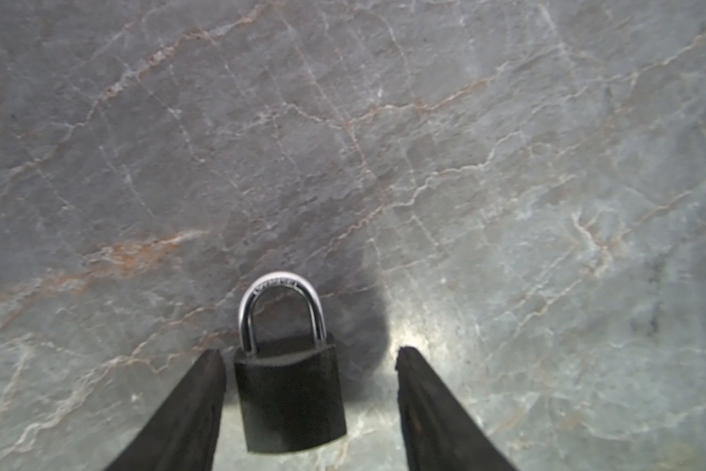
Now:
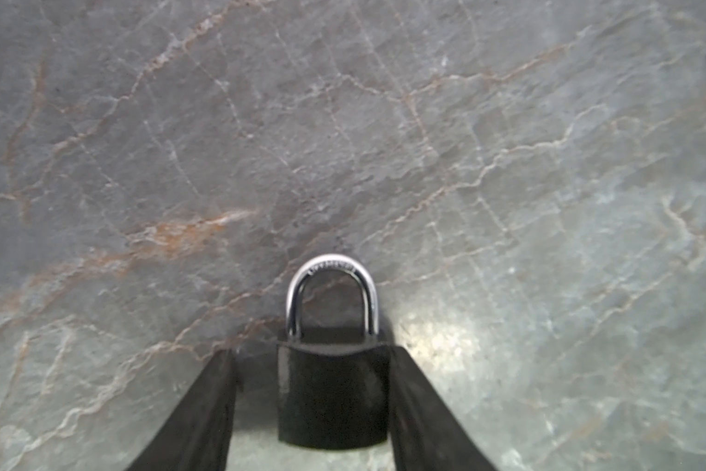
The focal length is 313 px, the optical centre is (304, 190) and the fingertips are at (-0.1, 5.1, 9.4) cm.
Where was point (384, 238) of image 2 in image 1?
[328, 253]
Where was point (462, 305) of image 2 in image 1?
[400, 313]
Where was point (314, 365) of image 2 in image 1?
[269, 377]
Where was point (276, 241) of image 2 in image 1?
[227, 258]
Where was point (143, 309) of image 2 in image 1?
[100, 325]
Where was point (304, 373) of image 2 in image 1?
[261, 386]
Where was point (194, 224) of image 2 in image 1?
[149, 244]
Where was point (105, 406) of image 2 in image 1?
[64, 420]
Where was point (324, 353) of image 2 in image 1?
[277, 365]
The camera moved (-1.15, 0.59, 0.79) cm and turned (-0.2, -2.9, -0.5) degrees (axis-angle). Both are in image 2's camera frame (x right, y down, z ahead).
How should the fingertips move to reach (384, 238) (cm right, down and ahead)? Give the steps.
Same point in image 1: (328, 253)
Lens distortion: small
With the camera's turn undone = (328, 253) rotated by (0.2, 2.9, 0.5) degrees = (343, 252)
Shift in x = 343 - 384 = -41 px
Pixels from centre = 343 - 304 = 39 px
Depth = (focal length * move right - pixels from centre * move ahead) / shift = (313 * (-1.15) - 39 * 0.79) / (-41) = (-359.95 - 30.81) / (-41) = -390.76 / (-41) = 9.5 cm
Right of the camera = (x - centre x) * depth / focal length = (384 - 304) * 9.5 / 313 = 2.4 cm
Down from the camera = (y - centre y) * depth / focal length = (238 - 190) * 9.5 / 313 = 1.5 cm
From the fingertips = (right, down, depth) - fingertips = (2.4, 1.5, 9.5) - (-0.1, 5.1, 9.4) = (2.5, -3.6, 0.1) cm
If I closed now, would that point be between the fingertips? no
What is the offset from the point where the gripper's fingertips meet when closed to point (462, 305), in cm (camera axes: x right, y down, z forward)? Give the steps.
Same point in image 1: (400, 313)
Lens distortion: small
With the camera's turn undone = (400, 313) rotated by (0.2, 2.9, 0.5) degrees = (416, 315)
Shift in x = 416 - 462 = -46 px
Pixels from centre = 416 - 304 = 112 px
Depth = (focal length * move right - pixels from centre * move ahead) / shift = (313 * (-1.15) - 112 * 0.79) / (-46) = (-359.95 - 88.48) / (-46) = -448.43 / (-46) = 9.7 cm
Right of the camera: about 4.9 cm
Down from the camera: about 3.3 cm
From the fingertips = (right, down, depth) - fingertips = (4.9, 3.3, 9.7) - (-0.1, 5.1, 9.4) = (5.0, -1.8, 0.3) cm
If I closed now, would that point be between the fingertips? no
